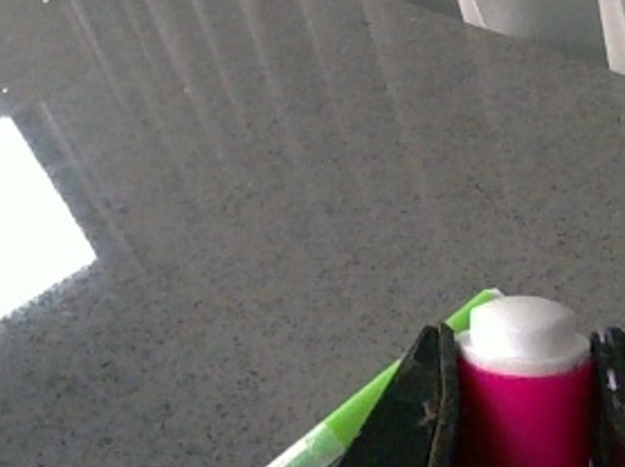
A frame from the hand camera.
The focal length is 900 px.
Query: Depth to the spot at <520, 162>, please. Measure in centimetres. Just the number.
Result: 50.3
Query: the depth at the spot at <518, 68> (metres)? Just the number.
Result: 0.585
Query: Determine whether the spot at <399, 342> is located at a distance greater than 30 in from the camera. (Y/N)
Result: N.
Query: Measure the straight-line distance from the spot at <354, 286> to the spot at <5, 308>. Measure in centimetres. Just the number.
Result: 22.4
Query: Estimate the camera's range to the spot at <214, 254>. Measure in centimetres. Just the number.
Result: 53.1
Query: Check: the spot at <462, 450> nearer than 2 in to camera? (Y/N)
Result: N.
